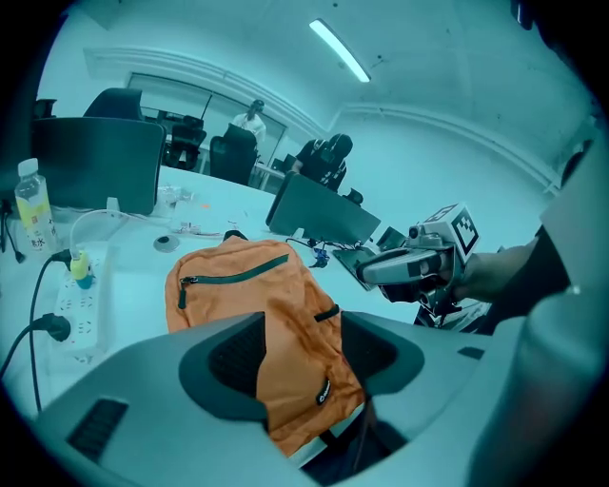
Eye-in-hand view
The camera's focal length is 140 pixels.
| the spot at pixel (317, 190) depth (m) | 0.5 |
| deeper object, the spot at pixel (194, 164) vs the spot at pixel (185, 156) | spot at pixel (194, 164) |
| estimated depth of the spot at pixel (336, 206) (m) | 0.6 |
| depth to the spot at pixel (387, 179) (m) | 2.0 |
